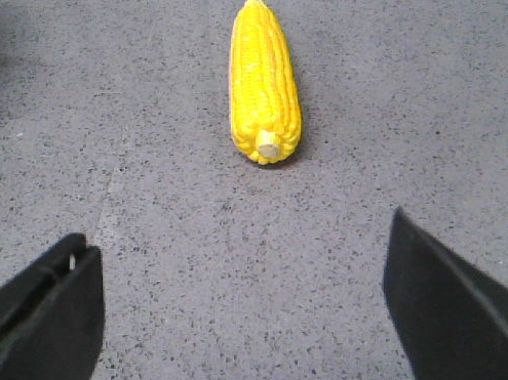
**In the real world, how wide is the yellow corn cob in centimetres? Roughly is fine.**
5cm

**How far is the yellow corn cob from where the picture was taken in centimetres? Roughly is fine.**
34cm

